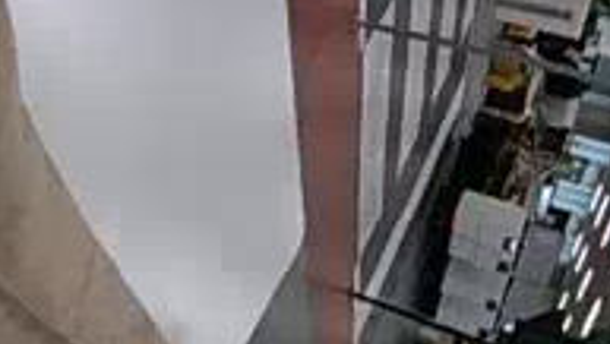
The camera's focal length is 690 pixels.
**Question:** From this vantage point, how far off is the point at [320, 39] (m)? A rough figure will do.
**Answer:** 3.37

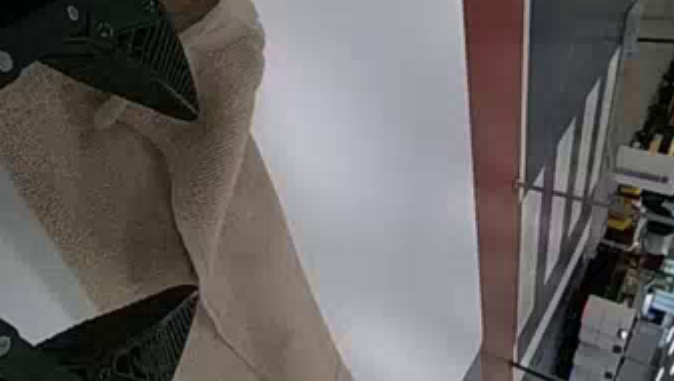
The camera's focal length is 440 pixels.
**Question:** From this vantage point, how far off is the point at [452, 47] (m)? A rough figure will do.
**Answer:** 0.52

